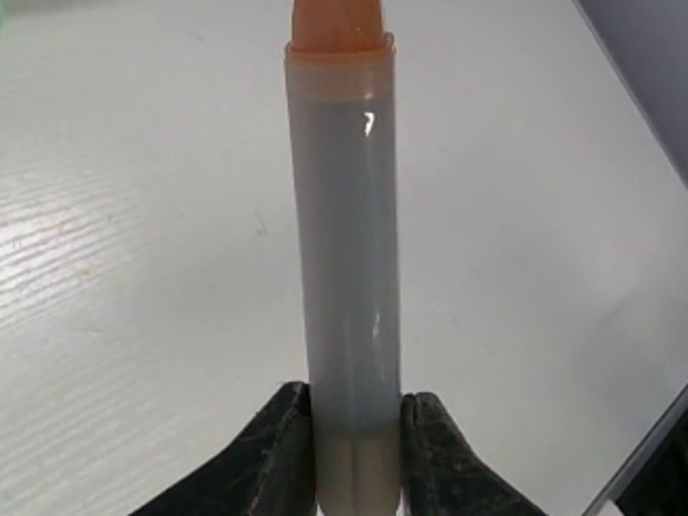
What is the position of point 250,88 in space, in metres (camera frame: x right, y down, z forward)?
(-0.052, -0.094, 0.476)

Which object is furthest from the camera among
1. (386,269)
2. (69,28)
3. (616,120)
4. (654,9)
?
(654,9)

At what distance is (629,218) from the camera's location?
0.67 metres

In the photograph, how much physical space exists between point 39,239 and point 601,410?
36.6cm

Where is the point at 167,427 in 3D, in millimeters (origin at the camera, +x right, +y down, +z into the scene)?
(-76, 73, 360)

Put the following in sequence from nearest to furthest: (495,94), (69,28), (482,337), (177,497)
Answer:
(177,497)
(69,28)
(482,337)
(495,94)

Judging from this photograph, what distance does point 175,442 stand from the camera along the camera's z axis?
1.179 ft

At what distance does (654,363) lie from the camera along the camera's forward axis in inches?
23.73

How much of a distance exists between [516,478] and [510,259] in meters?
0.15

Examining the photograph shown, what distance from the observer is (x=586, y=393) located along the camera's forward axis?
54.0 centimetres

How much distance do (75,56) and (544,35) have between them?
0.42 metres

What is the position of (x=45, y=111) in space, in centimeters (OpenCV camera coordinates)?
(-13.5, -6.6, 39.3)

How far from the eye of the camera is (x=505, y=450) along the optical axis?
47.4cm

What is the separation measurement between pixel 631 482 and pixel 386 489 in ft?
1.58

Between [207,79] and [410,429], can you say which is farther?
[207,79]

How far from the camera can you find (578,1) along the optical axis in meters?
0.78

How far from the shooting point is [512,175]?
0.59 metres

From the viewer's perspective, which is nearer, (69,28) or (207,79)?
(69,28)

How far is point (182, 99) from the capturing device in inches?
17.47

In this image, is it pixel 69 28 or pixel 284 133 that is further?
pixel 284 133

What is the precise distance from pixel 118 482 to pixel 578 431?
0.992 ft

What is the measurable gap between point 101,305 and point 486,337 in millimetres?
238

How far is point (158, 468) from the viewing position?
0.35m
